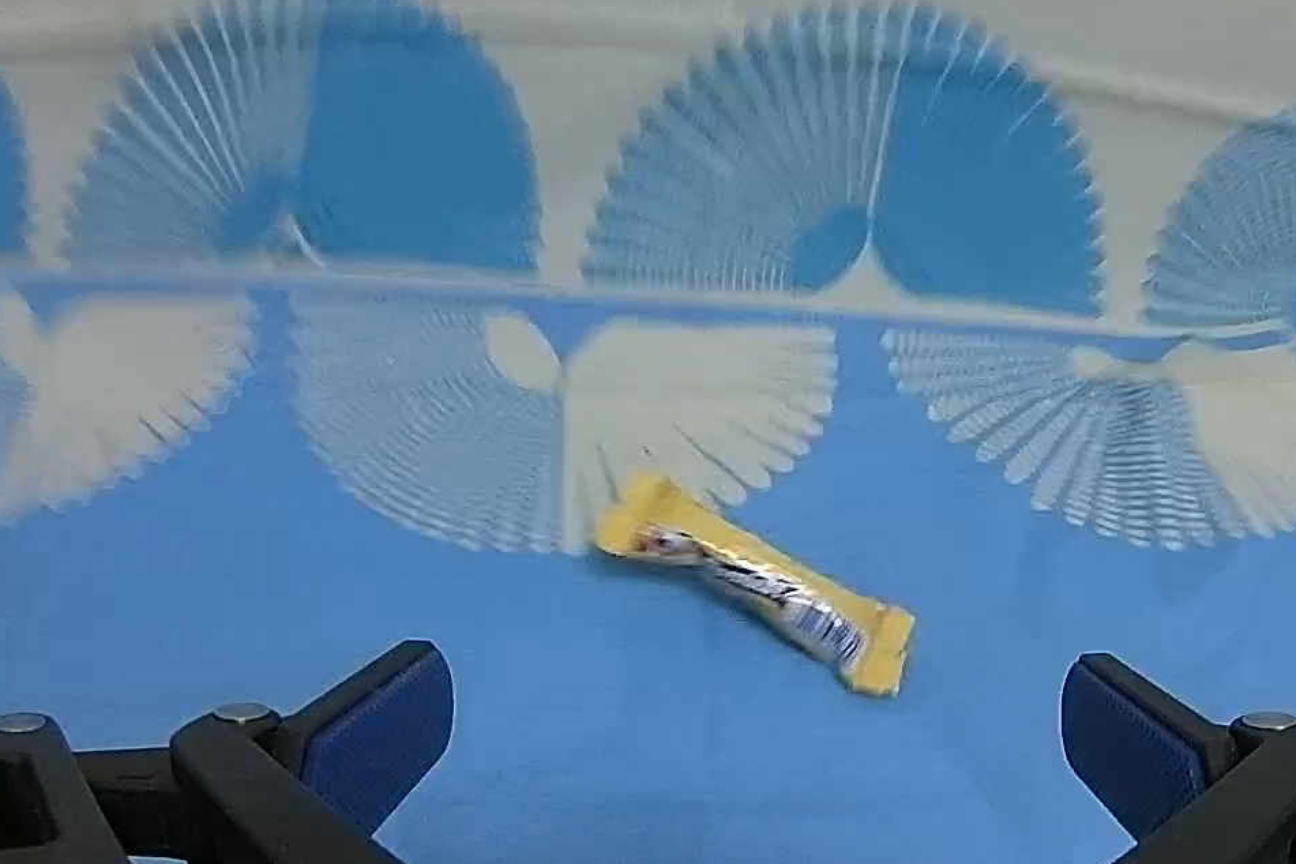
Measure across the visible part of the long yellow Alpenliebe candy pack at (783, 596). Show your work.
Actual size ~ 12.2 cm
Endpoints: (613, 502), (903, 662)
Apparent size = sqrt((903 - 613)**2 + (662 - 502)**2) = 331 px
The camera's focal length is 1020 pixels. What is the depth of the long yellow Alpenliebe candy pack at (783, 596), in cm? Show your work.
Depth = focal length * actual size / apparent size = 1020 * 12.2 / 331 = 37.6 cm
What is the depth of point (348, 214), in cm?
49.1
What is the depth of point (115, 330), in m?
0.466
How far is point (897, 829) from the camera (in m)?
0.308
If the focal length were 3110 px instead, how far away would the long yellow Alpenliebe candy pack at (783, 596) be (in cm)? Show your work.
Depth = focal length * actual size / apparent size = 3110 * 12.2 / 331 = 114.6 cm
